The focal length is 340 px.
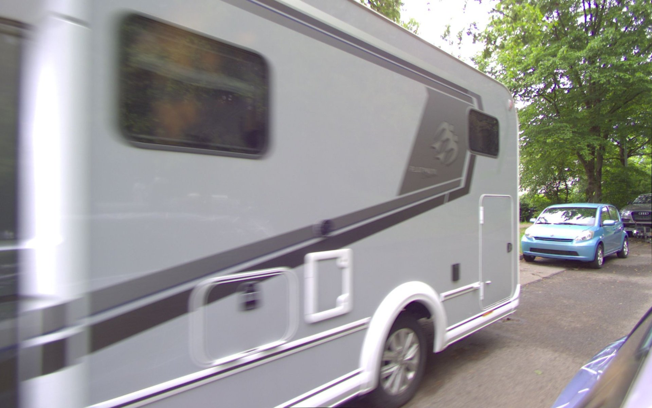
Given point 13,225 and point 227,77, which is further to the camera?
point 227,77

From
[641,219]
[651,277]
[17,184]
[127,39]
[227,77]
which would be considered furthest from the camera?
[641,219]

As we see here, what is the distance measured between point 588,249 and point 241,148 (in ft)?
30.3

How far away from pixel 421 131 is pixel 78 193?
2.24 metres

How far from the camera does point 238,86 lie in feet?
5.53

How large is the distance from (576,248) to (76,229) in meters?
9.72

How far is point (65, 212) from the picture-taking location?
1.22 meters

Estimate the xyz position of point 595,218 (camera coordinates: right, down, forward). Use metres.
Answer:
(7.69, 0.48, 9.46)

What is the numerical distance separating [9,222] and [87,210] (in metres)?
0.23

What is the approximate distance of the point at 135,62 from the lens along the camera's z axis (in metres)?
1.34

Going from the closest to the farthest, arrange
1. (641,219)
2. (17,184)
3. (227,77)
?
(17,184)
(227,77)
(641,219)

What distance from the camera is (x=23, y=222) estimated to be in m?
1.20

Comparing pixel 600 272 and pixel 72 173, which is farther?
pixel 600 272

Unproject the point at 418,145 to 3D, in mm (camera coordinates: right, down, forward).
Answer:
(759, -411, 2631)

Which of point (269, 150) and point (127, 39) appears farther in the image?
point (269, 150)

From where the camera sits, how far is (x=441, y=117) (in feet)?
9.38

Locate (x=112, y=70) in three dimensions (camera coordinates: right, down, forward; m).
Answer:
(-0.79, -0.47, 1.27)

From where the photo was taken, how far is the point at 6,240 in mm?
1138

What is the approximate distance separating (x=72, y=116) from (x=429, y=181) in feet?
7.60

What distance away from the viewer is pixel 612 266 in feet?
25.8

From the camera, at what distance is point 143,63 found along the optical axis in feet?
4.70

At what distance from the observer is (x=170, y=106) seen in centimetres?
155

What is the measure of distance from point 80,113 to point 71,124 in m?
0.05
